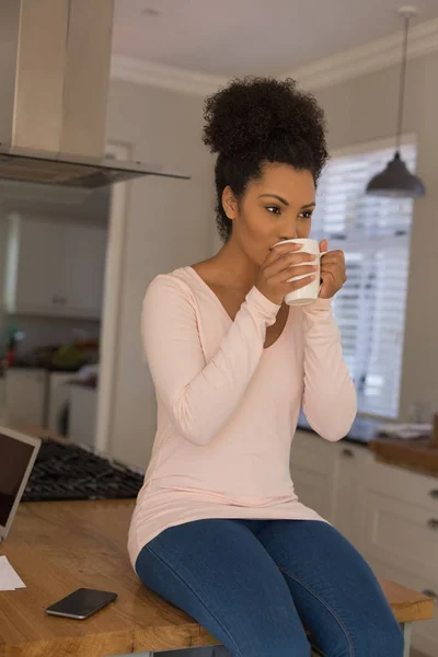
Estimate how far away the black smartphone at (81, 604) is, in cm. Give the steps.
Edge pixels: (46, 612), (117, 595)
Actual size across the view ~ 11.7 cm
Apparent size = sqrt((117 - 46)**2 + (612 - 595)**2) = 73 px
Focal length ~ 890 px
Distance from the camera = focal length * actual size / apparent size = 890 * 11.7 / 73 = 142.6 cm
